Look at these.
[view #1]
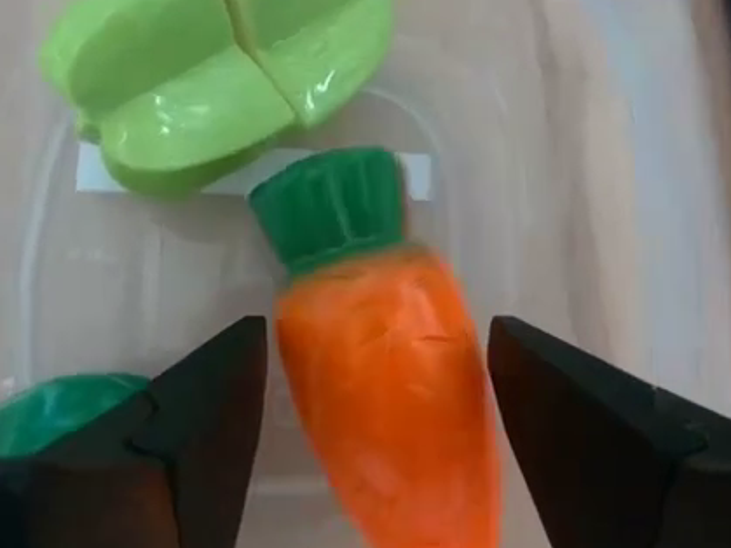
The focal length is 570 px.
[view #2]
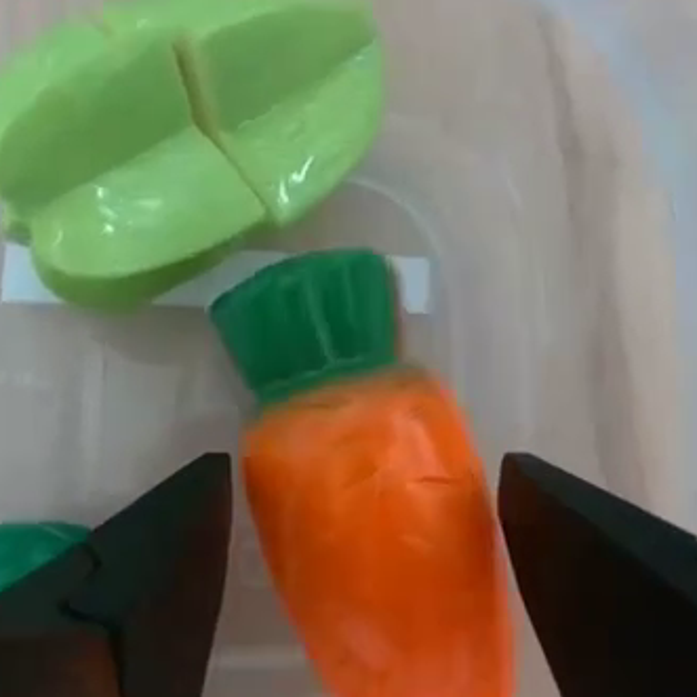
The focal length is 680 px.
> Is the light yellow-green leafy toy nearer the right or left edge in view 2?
Left.
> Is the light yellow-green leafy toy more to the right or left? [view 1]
Left.
